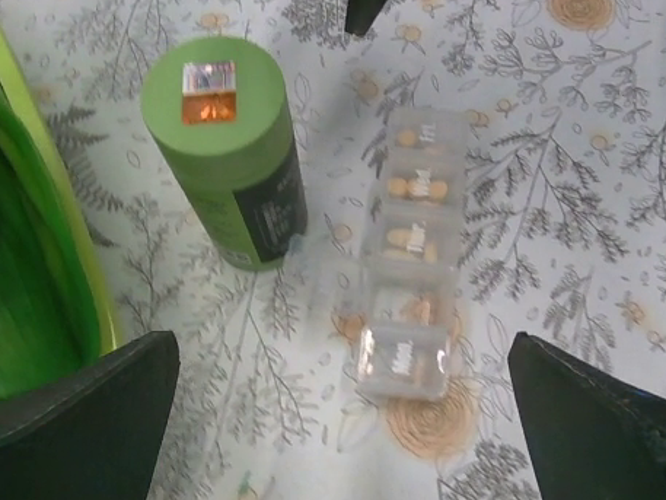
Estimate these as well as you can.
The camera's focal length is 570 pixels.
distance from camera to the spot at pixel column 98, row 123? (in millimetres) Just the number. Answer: 321
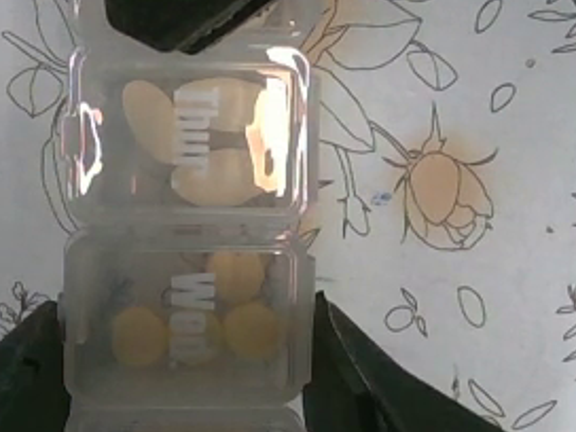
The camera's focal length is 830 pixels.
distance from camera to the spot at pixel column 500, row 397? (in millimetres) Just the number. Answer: 163
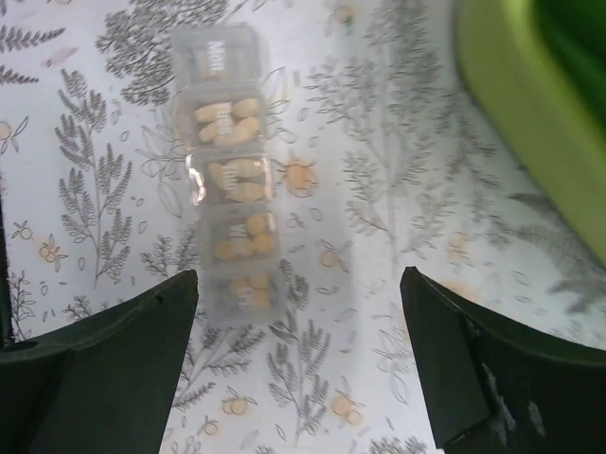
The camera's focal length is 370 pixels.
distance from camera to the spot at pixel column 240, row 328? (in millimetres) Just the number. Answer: 207
